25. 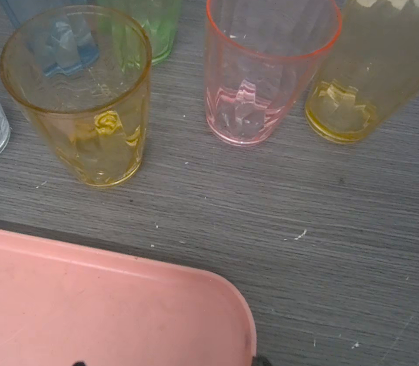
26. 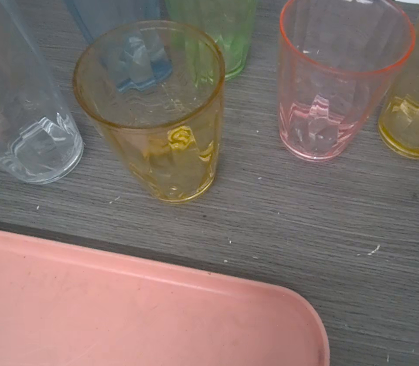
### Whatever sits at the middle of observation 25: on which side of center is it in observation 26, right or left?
right

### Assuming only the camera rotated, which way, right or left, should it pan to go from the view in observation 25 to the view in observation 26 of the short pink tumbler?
left

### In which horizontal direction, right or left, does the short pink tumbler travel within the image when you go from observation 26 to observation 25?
left

